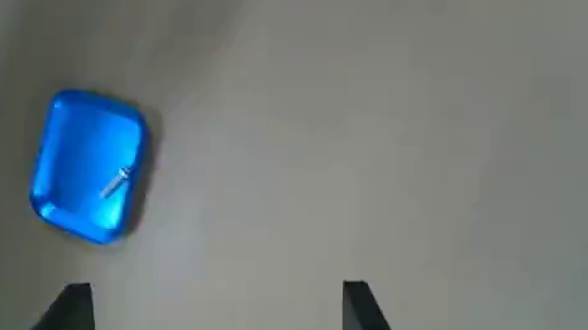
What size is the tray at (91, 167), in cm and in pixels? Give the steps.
True size ≈ 11.1 cm
Edges: (70, 233), (109, 96)
Size in the image = sqrt((109 - 70)^2 + (233 - 96)^2) = 142 px
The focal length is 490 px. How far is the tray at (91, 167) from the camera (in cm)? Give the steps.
Distance = focal length * true size / size in the image = 490 * 11.1 / 142 = 38.3 cm
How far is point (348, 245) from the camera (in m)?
0.323
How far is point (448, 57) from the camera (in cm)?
30.4
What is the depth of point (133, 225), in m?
0.376
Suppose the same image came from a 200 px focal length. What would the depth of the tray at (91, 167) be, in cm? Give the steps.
Distance = focal length * true size / size in the image = 200 * 11.1 / 142 = 15.6 cm
